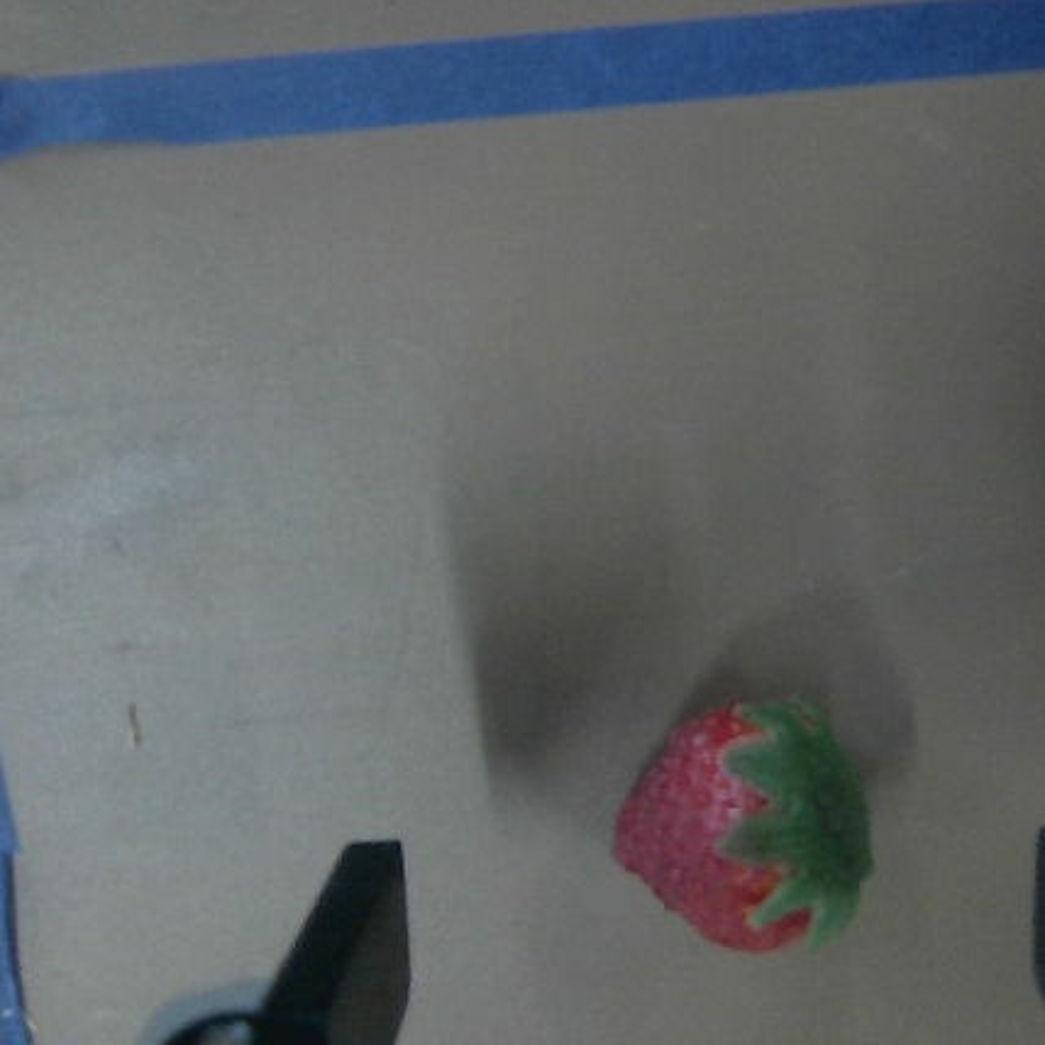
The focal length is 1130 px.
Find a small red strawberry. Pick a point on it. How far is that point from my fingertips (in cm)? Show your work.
Where the fingertips would meet: pixel (714, 871), depth ≈ 16.0 cm
Small red strawberry: pixel (741, 826), depth ≈ 14.4 cm
Ahead = object depth - fingertip depth = 14.4 - 16.0 = -1.6 cm
Right of the fingertips ≈ 0.2 cm
Down from the fingertips ≈ -1.1 cm
Total distance = sqrt(ahead^2 + right^2 + down^2) = sqrt((-1.6)^2 + 0.2^2 + (-1.1)^2) = 2.0 cm
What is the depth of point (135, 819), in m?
0.168
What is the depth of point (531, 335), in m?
0.156
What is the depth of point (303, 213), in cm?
15.1
